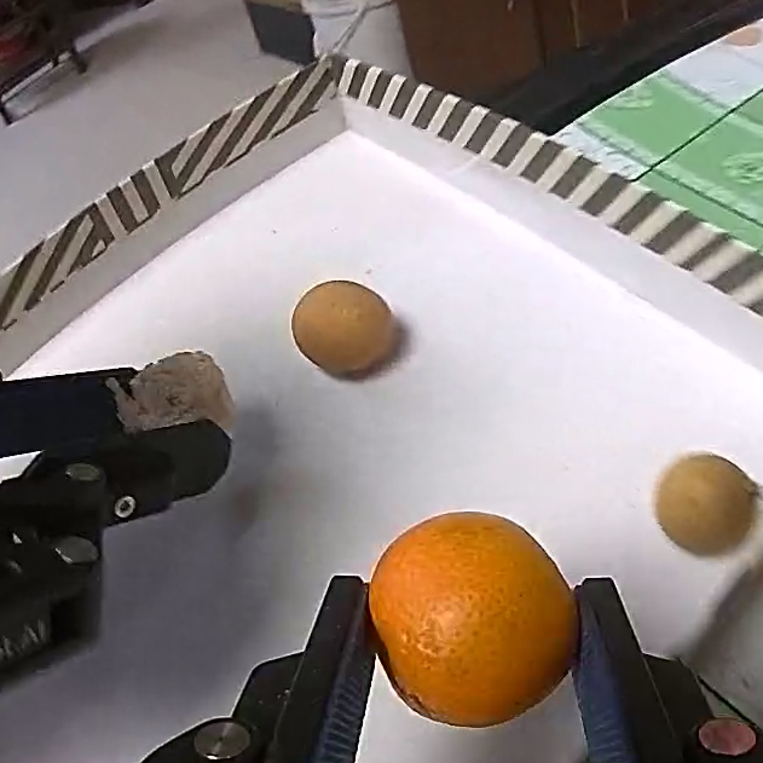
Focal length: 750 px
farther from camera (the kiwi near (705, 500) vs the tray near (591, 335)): The tray
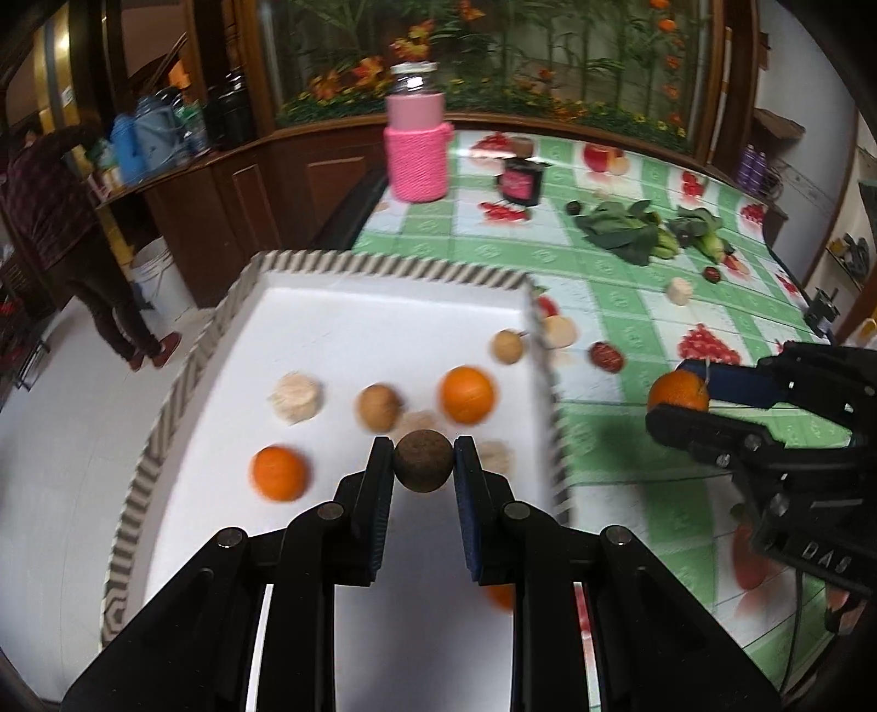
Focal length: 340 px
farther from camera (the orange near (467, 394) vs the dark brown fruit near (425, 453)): The orange
